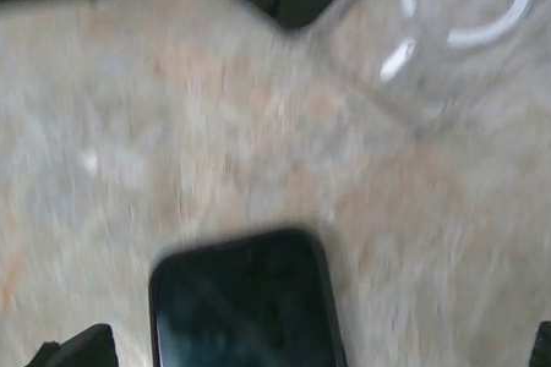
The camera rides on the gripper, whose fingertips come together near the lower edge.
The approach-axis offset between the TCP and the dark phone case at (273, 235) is 4 inches.
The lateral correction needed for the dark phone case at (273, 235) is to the left.
